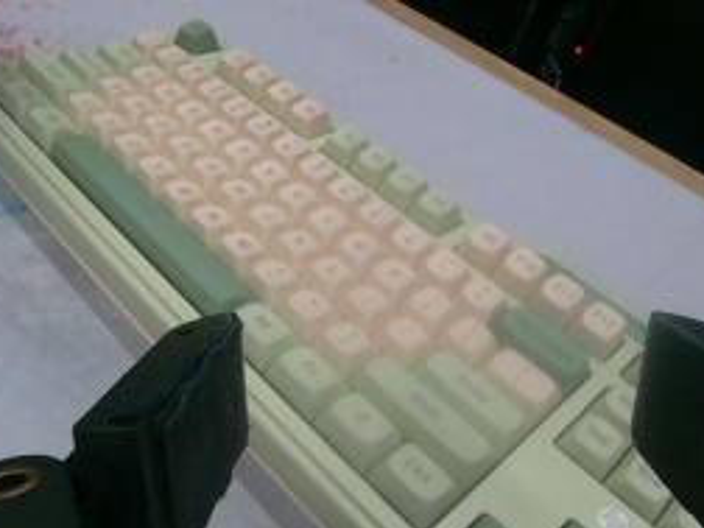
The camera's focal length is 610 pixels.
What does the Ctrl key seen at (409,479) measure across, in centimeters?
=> Approximately 2.1 centimeters.
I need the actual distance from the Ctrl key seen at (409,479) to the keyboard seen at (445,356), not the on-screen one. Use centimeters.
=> Looks like 5.1 centimeters.
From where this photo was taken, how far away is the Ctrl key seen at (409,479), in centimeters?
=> About 17.1 centimeters.
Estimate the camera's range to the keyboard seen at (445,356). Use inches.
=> Around 8.1 inches.
